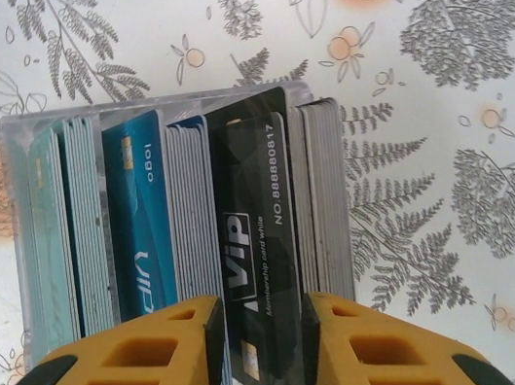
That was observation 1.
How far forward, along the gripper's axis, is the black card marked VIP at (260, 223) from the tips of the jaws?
About 2.3 cm

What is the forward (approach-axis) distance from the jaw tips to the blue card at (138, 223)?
About 3.5 cm

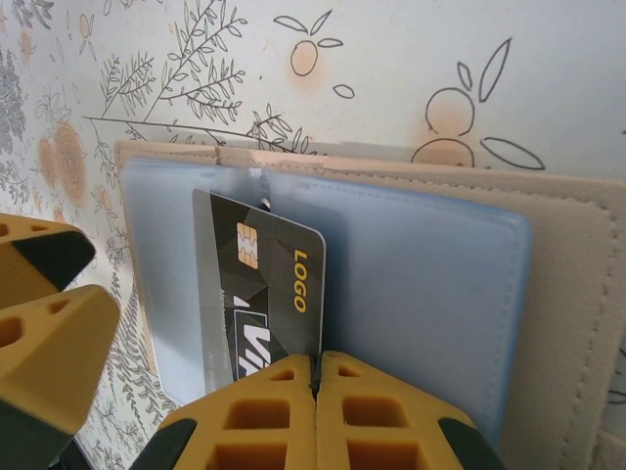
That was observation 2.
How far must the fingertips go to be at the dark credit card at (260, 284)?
About 2.6 cm

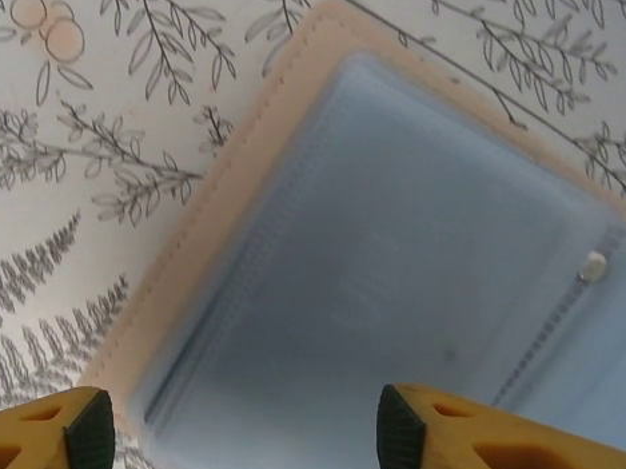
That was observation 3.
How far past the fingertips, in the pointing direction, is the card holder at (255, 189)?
About 4.0 cm

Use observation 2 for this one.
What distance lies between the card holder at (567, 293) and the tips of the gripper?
About 5.7 cm

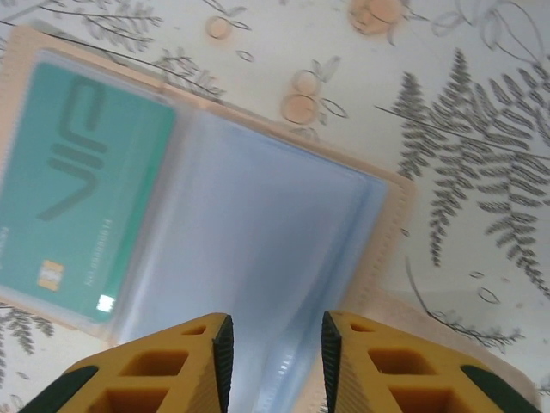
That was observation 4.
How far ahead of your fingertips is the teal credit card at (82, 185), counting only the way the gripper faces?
About 5.1 cm

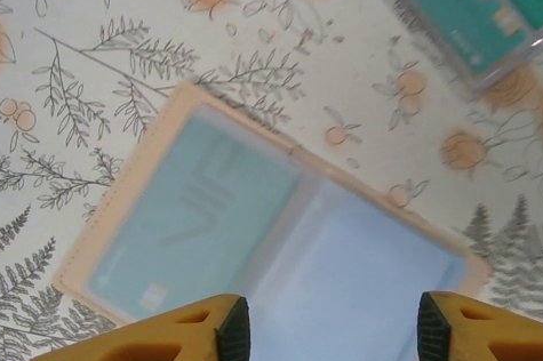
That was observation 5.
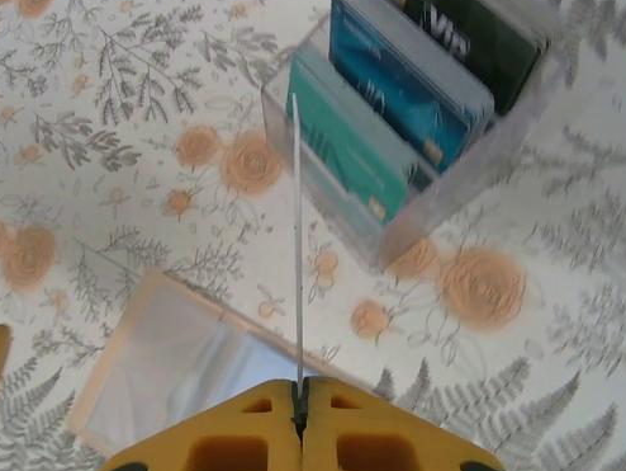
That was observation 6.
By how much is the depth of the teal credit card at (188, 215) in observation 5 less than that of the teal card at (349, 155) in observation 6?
3.5 cm

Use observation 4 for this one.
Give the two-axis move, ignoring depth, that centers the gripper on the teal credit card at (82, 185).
Left: 7.5 cm, then up: 2.2 cm

